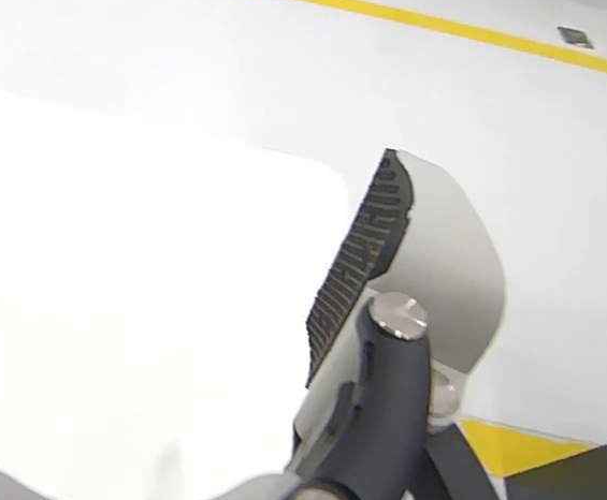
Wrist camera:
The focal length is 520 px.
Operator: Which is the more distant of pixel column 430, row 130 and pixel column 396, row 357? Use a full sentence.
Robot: Comparing pixel column 396, row 357 and pixel column 430, row 130, the more distant object is pixel column 430, row 130.
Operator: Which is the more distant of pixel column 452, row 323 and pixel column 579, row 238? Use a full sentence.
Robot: Comparing pixel column 579, row 238 and pixel column 452, row 323, the more distant object is pixel column 579, row 238.
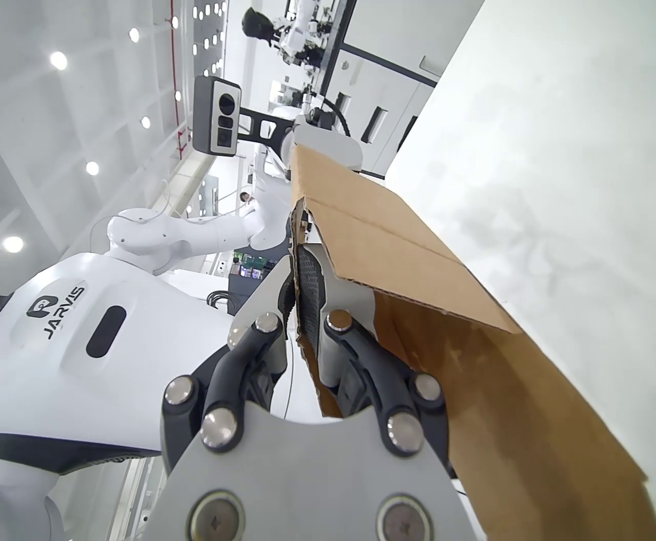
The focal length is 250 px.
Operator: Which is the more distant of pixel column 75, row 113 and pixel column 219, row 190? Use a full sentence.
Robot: Comparing pixel column 219, row 190 and pixel column 75, row 113, the more distant object is pixel column 219, row 190.
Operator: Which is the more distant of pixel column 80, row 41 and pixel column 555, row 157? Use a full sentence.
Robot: Comparing pixel column 555, row 157 and pixel column 80, row 41, the more distant object is pixel column 80, row 41.
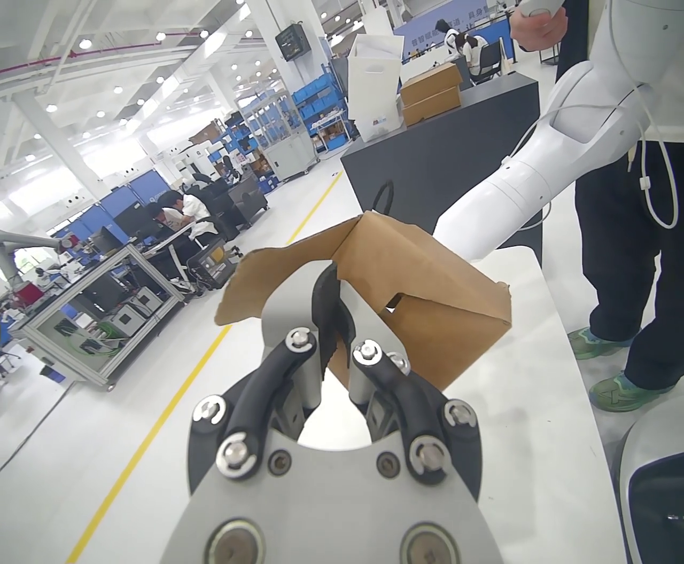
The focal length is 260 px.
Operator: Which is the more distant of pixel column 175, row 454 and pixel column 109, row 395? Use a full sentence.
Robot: Comparing pixel column 109, row 395 and pixel column 175, row 454, the more distant object is pixel column 109, row 395.
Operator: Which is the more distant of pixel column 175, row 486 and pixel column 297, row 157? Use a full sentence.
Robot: Comparing pixel column 297, row 157 and pixel column 175, row 486, the more distant object is pixel column 297, row 157.
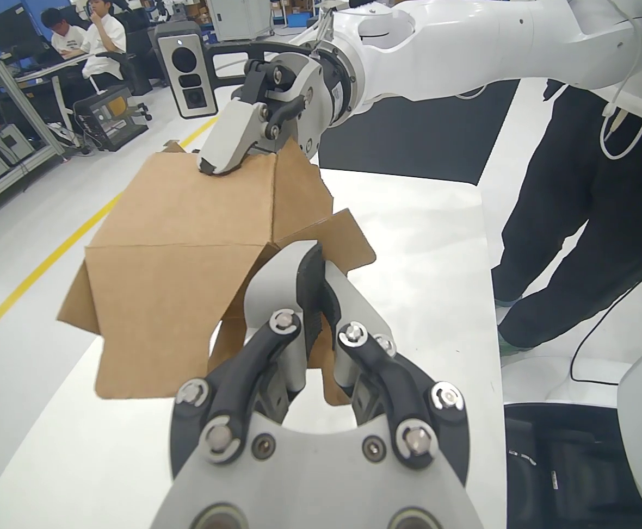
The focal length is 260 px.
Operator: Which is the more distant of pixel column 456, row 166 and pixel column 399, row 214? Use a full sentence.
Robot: Comparing pixel column 399, row 214 and pixel column 456, row 166, the more distant object is pixel column 456, row 166.
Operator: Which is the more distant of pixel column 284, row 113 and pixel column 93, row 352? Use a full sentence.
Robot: Comparing pixel column 93, row 352 and pixel column 284, row 113, the more distant object is pixel column 93, row 352.
